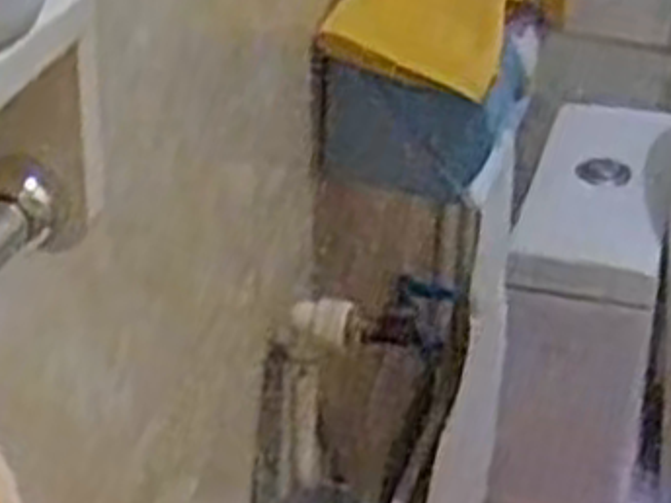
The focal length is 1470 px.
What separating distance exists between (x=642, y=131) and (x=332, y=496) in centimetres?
58.3

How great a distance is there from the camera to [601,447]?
4.852 feet

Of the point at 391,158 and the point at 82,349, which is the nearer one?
the point at 82,349

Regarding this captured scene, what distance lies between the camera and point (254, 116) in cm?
109.1

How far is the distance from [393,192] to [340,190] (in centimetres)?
4.3

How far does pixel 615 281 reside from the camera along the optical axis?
4.583 ft

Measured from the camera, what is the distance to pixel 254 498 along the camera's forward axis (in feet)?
3.75

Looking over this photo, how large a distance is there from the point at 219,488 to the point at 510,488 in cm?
45.4

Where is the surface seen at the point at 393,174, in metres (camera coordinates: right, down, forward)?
(0.046, -0.061, 1.162)

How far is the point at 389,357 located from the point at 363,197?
134mm

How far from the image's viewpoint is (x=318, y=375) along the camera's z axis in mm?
1135

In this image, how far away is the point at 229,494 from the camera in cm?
111.8

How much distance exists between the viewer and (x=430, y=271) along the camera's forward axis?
1.23 metres

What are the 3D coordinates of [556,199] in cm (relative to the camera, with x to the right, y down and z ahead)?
(22.3, -5.2, 148.0)

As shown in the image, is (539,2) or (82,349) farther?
(539,2)

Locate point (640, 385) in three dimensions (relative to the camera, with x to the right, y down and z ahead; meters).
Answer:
(0.304, 0.133, 1.460)

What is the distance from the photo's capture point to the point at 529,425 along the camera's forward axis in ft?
4.76

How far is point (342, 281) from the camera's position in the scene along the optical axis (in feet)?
4.07

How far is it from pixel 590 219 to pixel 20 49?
43.97 inches

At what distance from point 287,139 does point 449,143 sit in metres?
0.12
